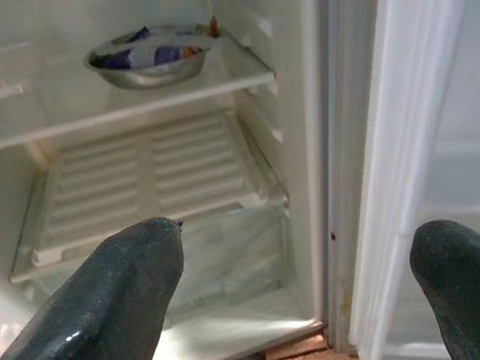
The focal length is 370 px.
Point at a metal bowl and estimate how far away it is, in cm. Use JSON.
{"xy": [151, 58], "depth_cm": 41.9}
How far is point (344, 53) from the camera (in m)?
0.289
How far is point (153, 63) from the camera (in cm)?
41.4
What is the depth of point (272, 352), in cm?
67.3
